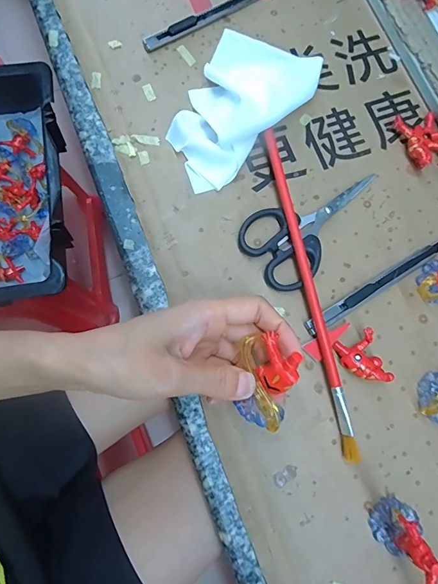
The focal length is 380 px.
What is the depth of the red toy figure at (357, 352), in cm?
27.5
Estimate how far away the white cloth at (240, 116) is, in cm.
31.0
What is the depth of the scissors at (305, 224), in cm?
30.0
